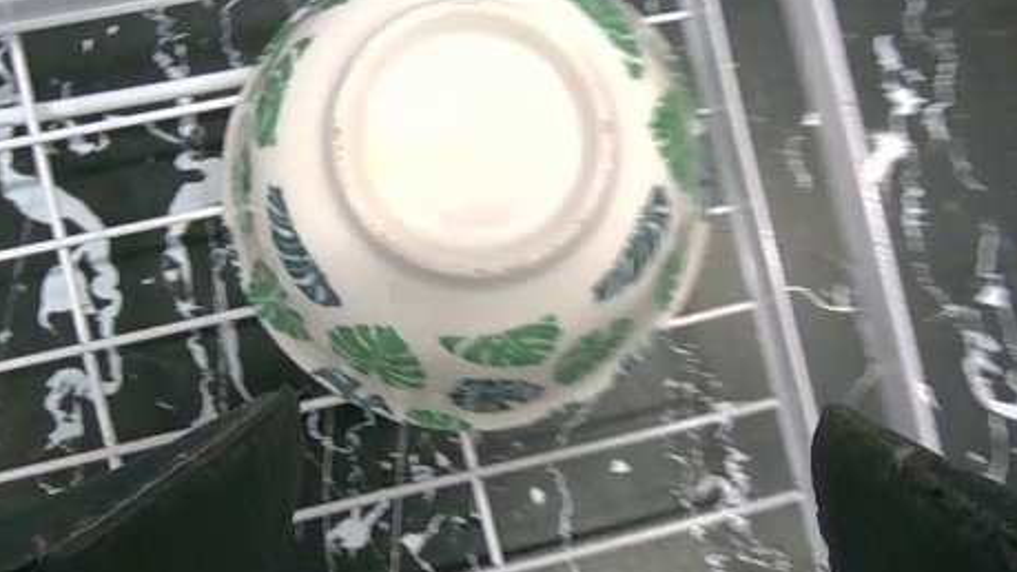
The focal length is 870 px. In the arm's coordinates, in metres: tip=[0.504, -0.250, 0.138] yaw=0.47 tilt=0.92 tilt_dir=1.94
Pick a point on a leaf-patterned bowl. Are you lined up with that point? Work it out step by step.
Leaf-patterned bowl: pixel (466, 182)
Spot straight below the gripper: (529, 401)
Error right in the picture: about -0.015 m
Error up in the picture: about 0.043 m
Picture right, in the arm's axes = (cos(yaw), sin(yaw)) = (cos(0.47), sin(0.47)) = (0.892, 0.453)
Picture up, in the arm's axes = (-sin(yaw), cos(yaw)) = (-0.453, 0.892)
Move = error right * picture right + error up * picture up = -0.015 * (0.892, 0.453) + 0.043 * (-0.453, 0.892) = (-0.033, 0.032) m
Target = tip + move = (0.504, -0.250) + (-0.033, 0.032) = (0.471, -0.218) m
Length of the move = sqrt((-0.033)^2 + 0.032^2) = 0.046 m
Lined up (within 0.02 m)? 0.046 >= 0.02, so no
